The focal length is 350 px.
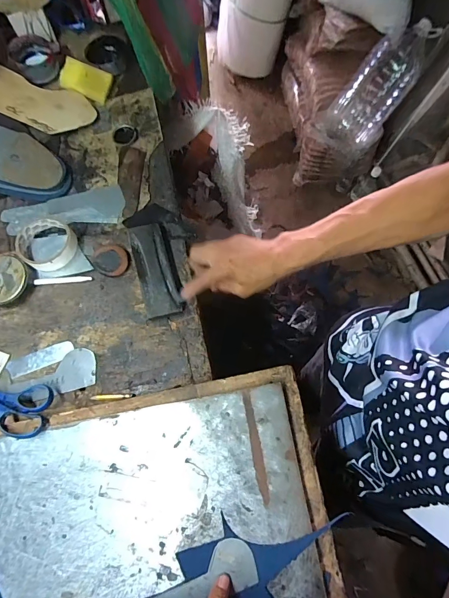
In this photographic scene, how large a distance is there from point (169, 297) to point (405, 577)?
4.483ft

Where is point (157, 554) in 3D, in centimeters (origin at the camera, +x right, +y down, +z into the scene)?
(-8.1, 31.4, 41.0)

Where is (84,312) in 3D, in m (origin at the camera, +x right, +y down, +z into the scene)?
(-0.212, 0.024, 0.540)

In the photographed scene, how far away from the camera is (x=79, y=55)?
745mm

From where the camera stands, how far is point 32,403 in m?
0.50

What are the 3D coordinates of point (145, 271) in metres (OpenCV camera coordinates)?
(-0.119, -0.038, 0.538)

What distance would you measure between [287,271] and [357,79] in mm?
1169

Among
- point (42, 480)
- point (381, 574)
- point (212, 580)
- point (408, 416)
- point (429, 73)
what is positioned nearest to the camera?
point (408, 416)

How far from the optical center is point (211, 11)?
1933 mm

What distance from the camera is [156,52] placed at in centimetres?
65.7

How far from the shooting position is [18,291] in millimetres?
535

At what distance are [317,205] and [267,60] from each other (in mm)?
756

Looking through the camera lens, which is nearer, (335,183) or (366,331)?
(366,331)

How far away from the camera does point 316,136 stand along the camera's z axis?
139.5cm

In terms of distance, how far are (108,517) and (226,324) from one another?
930 mm

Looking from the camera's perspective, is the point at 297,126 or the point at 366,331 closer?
the point at 366,331

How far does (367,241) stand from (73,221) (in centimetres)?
47.3

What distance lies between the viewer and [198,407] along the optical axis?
0.45 meters

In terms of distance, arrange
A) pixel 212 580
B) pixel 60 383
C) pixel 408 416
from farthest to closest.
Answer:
pixel 60 383 → pixel 212 580 → pixel 408 416

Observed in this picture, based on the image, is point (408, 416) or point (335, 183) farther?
point (335, 183)

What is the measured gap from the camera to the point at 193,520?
41.5 cm

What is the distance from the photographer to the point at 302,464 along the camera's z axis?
1.390 ft

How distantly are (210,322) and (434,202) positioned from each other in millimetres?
1003
